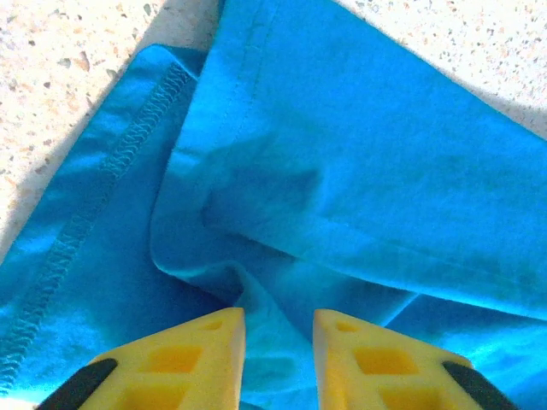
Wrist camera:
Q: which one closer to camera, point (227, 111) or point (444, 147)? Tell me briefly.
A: Point (227, 111), it seems.
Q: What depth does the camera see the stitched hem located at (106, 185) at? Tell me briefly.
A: Estimated at 11.9cm.
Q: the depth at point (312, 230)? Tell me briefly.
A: Point (312, 230) sits about 13.4cm away.
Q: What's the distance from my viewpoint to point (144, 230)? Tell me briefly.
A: 12.3cm from the camera.
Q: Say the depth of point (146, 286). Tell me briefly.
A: About 12.2cm from the camera.
